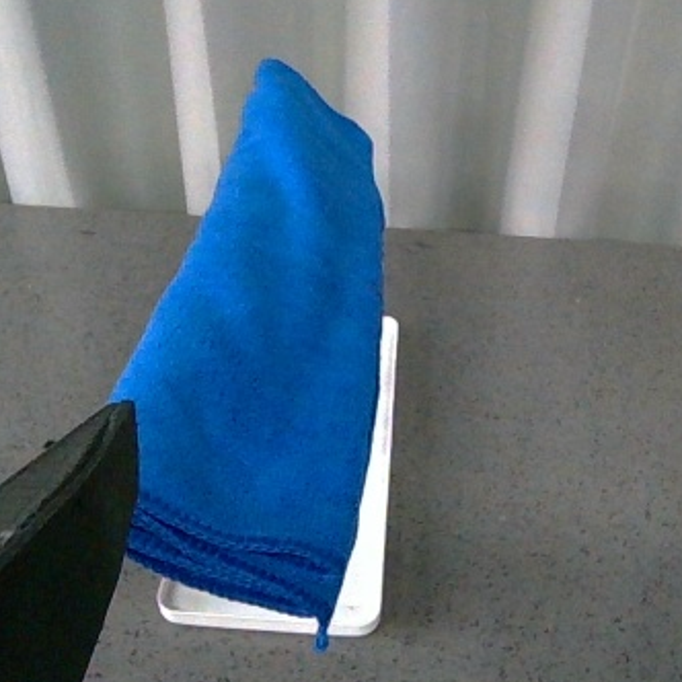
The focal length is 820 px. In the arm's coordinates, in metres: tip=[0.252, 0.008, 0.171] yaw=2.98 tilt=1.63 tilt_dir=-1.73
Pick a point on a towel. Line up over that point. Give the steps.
Towel: pixel (274, 356)
Spot straight below the gripper: below the image
Offset right in the image ≈ -0.051 m
Offset up in the image ≈ 0.180 m
Image right, in the arm's axes = (cos(yaw), sin(yaw)) = (cos(2.98), sin(2.98)) = (-0.987, 0.161)
Image up, in the arm's axes = (-sin(yaw), cos(yaw)) = (-0.161, -0.987)
Move = offset right × image right + offset up × image up = -0.051 × (-0.987, 0.161) + 0.180 × (-0.161, -0.987) = (0.021, -0.186) m
Target = tip + move = (0.252, 0.008) + (0.021, -0.186) = (0.273, -0.178) m
Distance to move = √(0.021² + (-0.186)²) = 0.187 m
Already lined up (within 0.02 m)? 0.187 ≥ 0.02, so no
